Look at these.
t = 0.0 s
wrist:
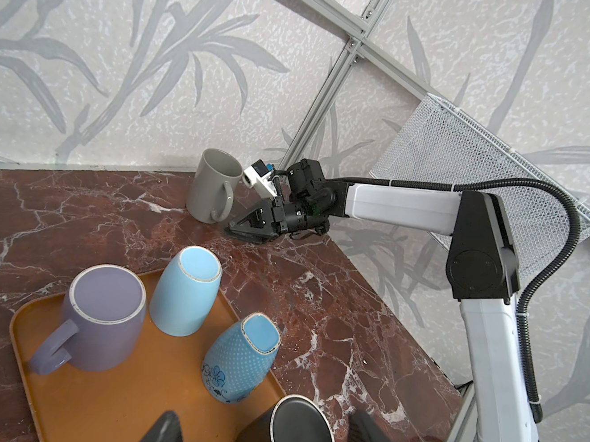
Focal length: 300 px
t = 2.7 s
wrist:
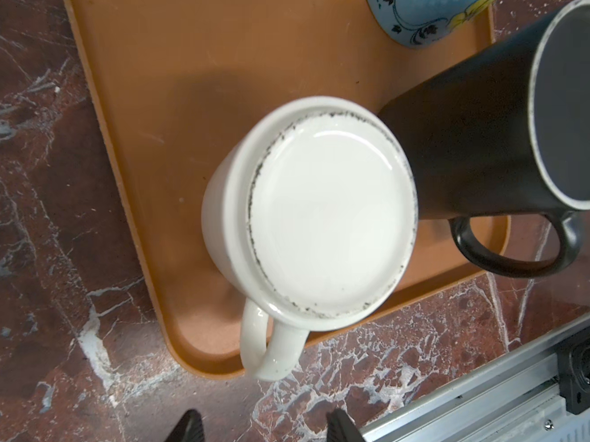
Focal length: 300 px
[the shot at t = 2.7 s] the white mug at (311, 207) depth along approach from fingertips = 4.2 centimetres.
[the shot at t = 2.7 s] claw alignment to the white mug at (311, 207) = Right by 1.8 centimetres, up by 5.4 centimetres.
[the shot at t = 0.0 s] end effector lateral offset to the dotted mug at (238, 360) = Left by 2.7 centimetres.
